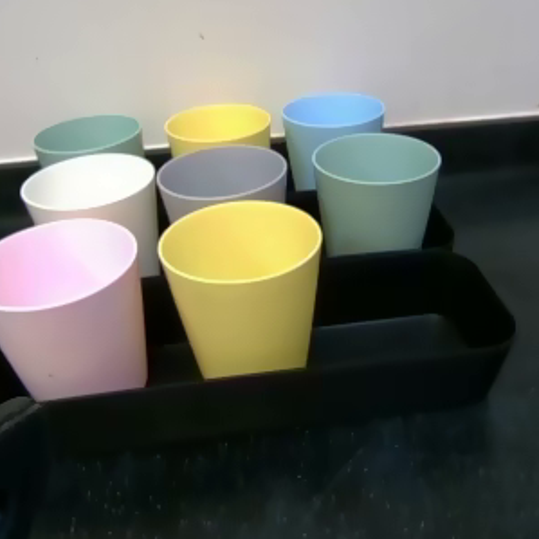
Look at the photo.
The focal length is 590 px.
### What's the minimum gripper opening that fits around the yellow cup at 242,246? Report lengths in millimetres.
63mm

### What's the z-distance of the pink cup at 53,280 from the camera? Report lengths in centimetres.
29.4cm

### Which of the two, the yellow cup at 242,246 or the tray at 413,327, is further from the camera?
the tray

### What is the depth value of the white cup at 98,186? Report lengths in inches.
14.0in

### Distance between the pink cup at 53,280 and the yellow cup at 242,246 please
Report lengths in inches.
3.8in

